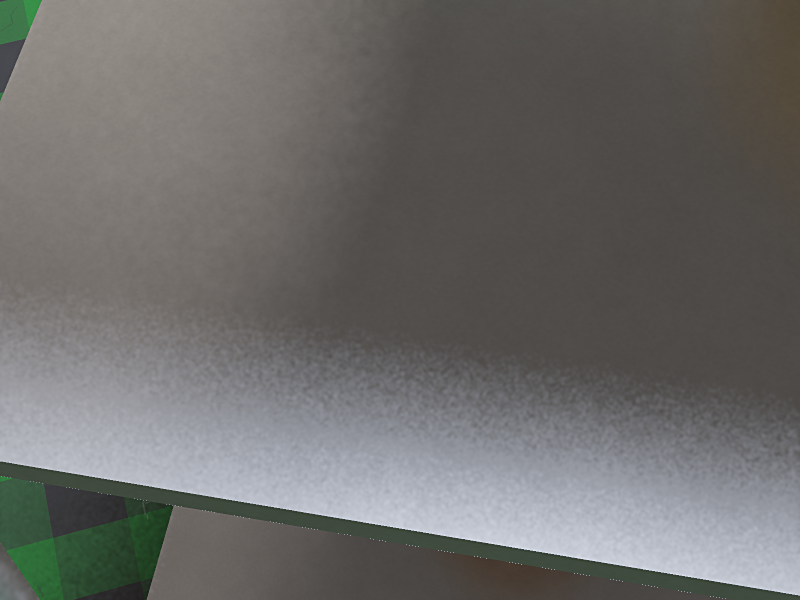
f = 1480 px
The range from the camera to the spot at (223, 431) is 217 millimeters.
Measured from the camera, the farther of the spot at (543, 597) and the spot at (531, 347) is the spot at (543, 597).
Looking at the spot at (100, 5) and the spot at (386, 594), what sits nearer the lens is the spot at (100, 5).
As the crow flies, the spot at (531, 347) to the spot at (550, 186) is 30 millimeters.
